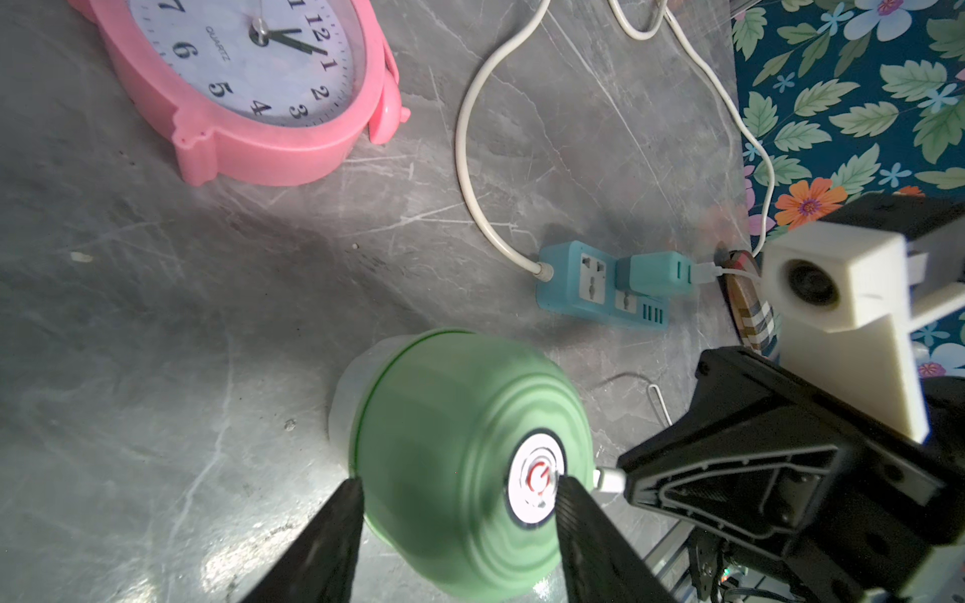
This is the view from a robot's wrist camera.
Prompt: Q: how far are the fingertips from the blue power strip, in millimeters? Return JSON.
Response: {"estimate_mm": 198}

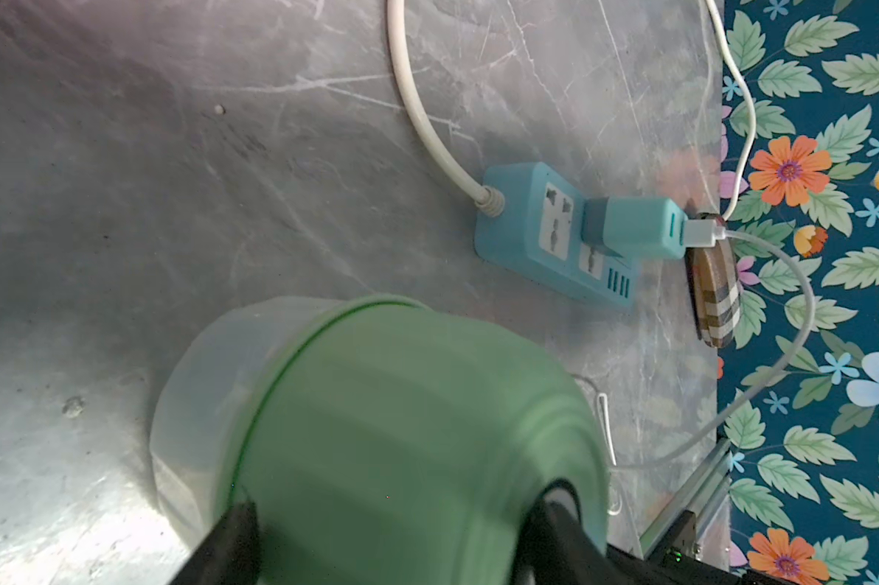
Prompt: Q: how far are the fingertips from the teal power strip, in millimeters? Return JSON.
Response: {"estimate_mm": 180}

